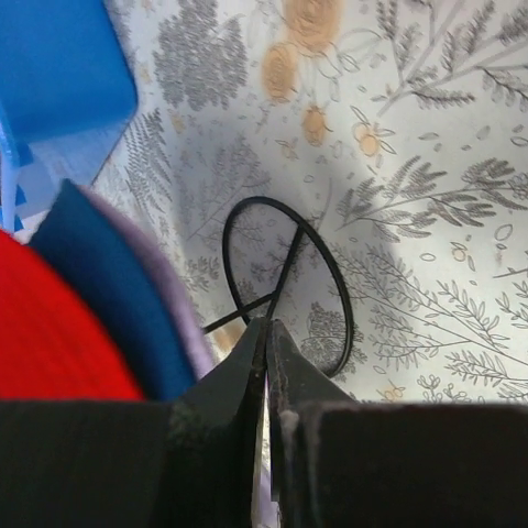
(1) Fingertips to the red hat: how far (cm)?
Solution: 10.7 centimetres
